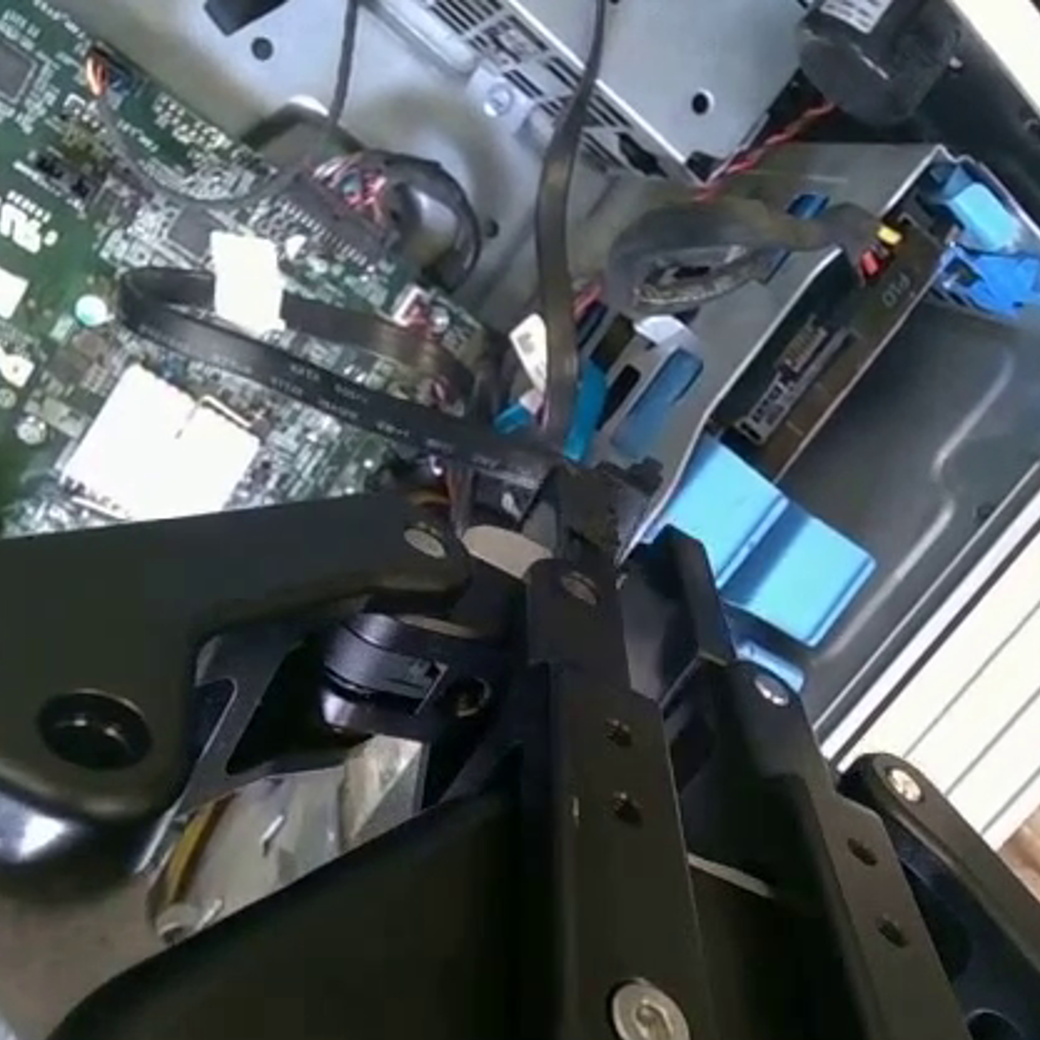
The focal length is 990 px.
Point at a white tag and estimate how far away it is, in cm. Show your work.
Position in the image: (248, 298)
Opposite edges: (216, 285), (283, 280)
Size in the image = √((283 − 216)² + (285 − 280)²) = 67 px
Actual size ≈ 1.3 cm
Distance from the camera = focal length × actual size / size in the image = 990 × 1.3 / 67 = 19.2 cm
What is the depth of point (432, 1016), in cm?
6.6
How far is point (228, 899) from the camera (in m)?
0.320
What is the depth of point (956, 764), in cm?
48.6
